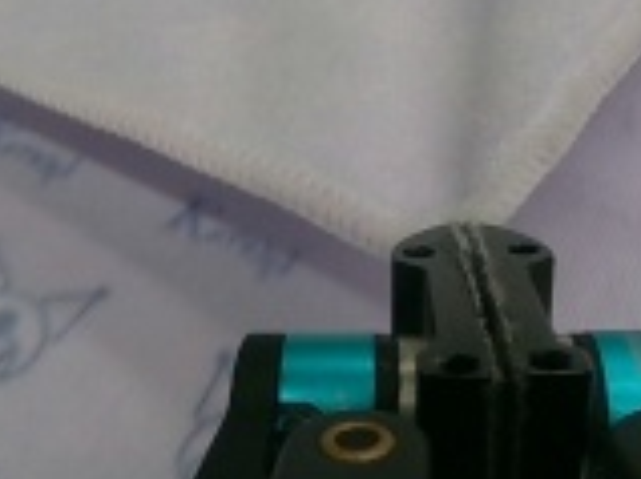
In this photo, of pixel (18, 34) and pixel (191, 130), the one closer to the camera is pixel (191, 130).
Pixel (360, 299) lies at roughly 5.8 inches from the camera.
From pixel (191, 130) to pixel (46, 14) it is 2.1 inches.
The 3D distance between pixel (429, 118) and pixel (18, 34) comes to 3.7 inches.
The real-world distance between pixel (360, 299) and pixel (179, 259) is approximately 1.4 inches.
Pixel (429, 118) lies at roughly 6.1 inches from the camera.
In the depth comparison of pixel (46, 14) and pixel (179, 259), the closer one is pixel (179, 259).
